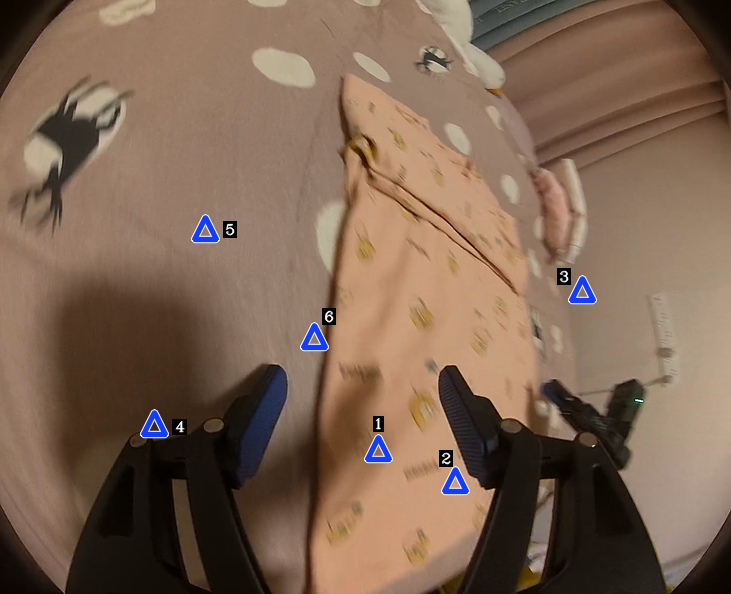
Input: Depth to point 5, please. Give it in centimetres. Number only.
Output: 11.1
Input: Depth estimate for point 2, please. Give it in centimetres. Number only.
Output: 17.3
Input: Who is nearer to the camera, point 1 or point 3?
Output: point 1
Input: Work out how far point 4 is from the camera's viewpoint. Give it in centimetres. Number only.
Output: 7.4
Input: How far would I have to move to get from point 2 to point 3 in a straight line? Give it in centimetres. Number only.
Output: 130.2
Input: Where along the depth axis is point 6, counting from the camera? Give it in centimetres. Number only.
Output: 13.7
